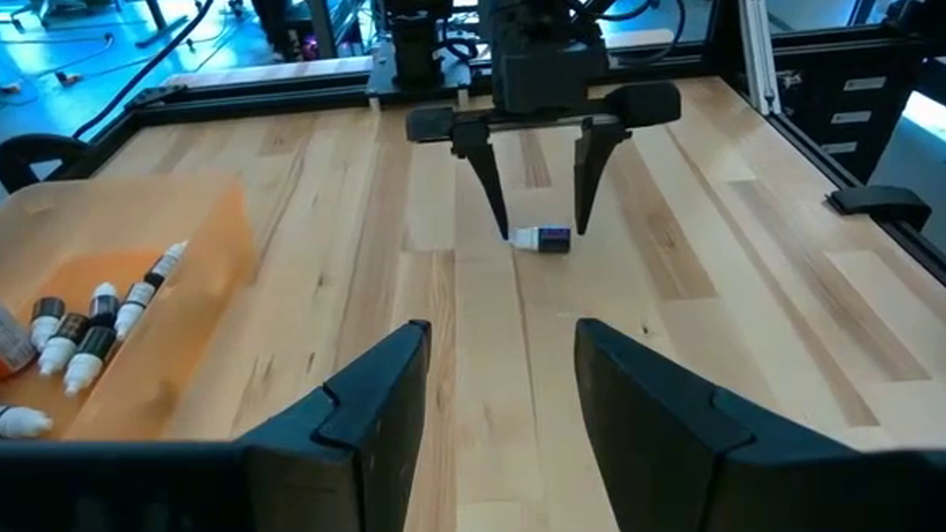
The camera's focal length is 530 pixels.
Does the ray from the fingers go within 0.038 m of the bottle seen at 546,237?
No
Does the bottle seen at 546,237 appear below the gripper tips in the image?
No.
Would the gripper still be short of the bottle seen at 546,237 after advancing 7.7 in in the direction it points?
Yes
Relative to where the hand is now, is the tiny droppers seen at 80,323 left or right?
From the hand's current position, the tiny droppers seen at 80,323 is to the left.
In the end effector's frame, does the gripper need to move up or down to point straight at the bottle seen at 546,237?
For pointing at the bottle seen at 546,237, the required vertical shift in the gripper's frame is down.
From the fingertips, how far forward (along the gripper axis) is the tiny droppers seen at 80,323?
The forward offset of the tiny droppers seen at 80,323 from the gripper's fingertips along the approach axis is 0.224 m.
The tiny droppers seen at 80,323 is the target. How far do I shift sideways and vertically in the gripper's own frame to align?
In the gripper frame, pointing the fingers straight at the tiny droppers seen at 80,323 calls for a shift of 0.271 m left and 0.112 m down.
